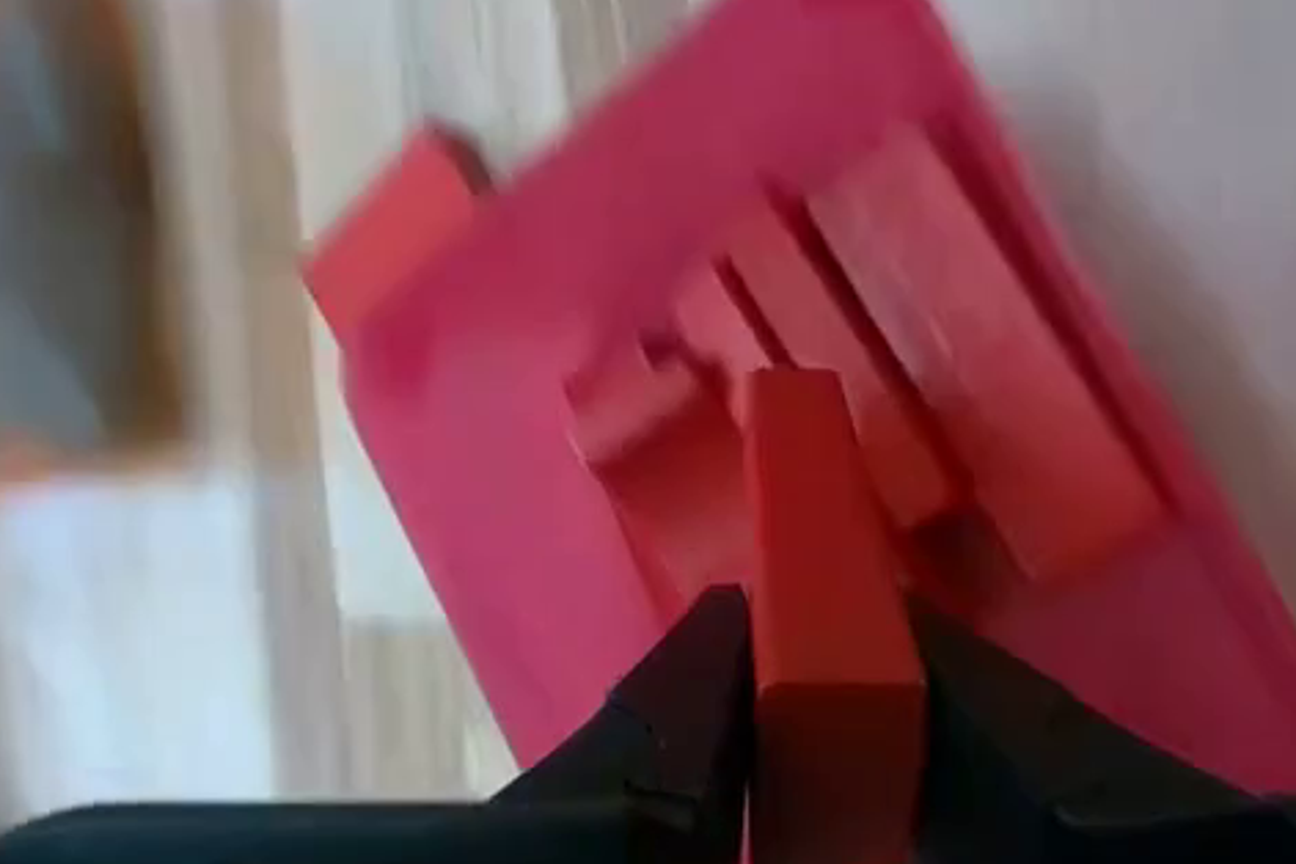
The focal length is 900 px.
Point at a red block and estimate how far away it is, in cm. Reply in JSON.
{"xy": [821, 614], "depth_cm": 8.4}
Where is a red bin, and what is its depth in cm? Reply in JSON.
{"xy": [493, 419], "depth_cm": 23.0}
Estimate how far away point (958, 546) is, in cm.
17.9
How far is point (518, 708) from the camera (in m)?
0.24
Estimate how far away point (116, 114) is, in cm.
28.5
